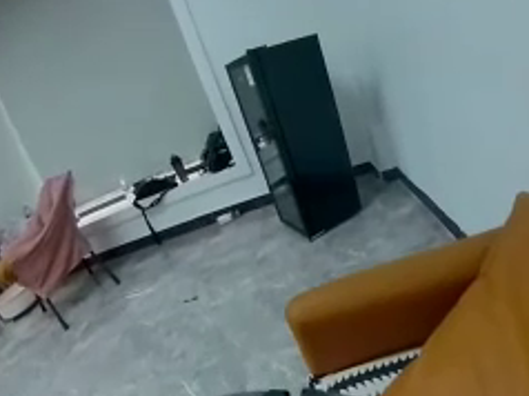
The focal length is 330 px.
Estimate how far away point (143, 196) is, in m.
2.503
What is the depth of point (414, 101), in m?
1.481
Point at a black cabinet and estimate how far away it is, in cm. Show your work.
Pixel: (296, 130)
Edges: (269, 46), (322, 232)
Size in the image = sqrt((322 - 269)^2 + (232 - 46)^2) = 193 px
Actual size: about 102.4 cm
Depth = focal length * actual size / size in the image = 330 * 102.4 / 193 = 175.1 cm
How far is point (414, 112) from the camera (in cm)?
154.5
